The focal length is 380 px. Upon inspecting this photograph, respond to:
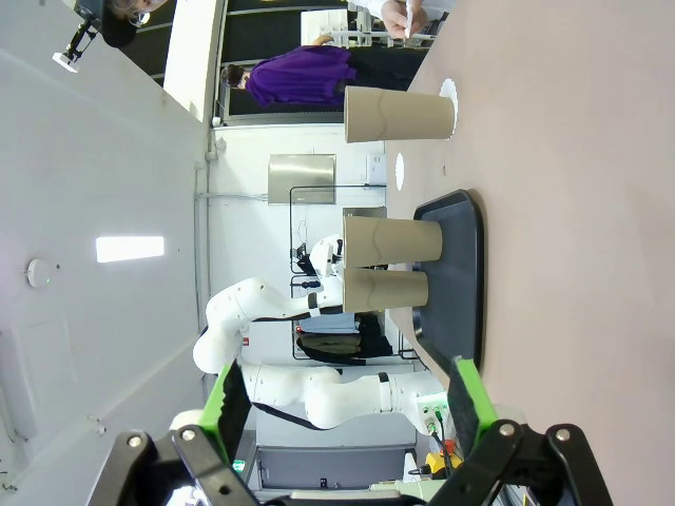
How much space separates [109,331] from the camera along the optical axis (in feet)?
7.624

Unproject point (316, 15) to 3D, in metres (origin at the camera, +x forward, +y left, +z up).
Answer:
(2.678, 0.225, 2.039)

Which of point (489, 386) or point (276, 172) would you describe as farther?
point (276, 172)

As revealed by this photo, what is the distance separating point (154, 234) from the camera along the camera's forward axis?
10.061 ft

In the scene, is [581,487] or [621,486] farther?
[621,486]

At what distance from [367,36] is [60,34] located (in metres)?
2.268

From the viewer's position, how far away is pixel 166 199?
327.2 centimetres

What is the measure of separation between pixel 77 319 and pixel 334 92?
2.190 meters

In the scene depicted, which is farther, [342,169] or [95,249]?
[342,169]

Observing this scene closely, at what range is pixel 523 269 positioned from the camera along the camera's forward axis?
0.340 m

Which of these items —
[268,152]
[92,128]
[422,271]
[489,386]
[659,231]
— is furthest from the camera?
[268,152]

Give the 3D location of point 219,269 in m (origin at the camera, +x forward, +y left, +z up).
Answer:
(4.284, 1.443, -0.062)

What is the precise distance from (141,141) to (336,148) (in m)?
2.198

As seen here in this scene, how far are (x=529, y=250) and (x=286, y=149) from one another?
4.188 m

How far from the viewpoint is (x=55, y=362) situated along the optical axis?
1.691m

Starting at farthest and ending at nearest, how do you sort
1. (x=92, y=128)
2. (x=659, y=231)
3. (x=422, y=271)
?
(x=92, y=128)
(x=422, y=271)
(x=659, y=231)

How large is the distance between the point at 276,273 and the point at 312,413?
3466 mm

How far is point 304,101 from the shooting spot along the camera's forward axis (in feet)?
7.845

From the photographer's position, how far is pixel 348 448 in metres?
4.426

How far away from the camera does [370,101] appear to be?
0.495 metres

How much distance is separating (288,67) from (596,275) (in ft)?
7.462

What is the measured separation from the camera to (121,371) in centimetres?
243.5

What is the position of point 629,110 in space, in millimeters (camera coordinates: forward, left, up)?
(176, -176, 95)
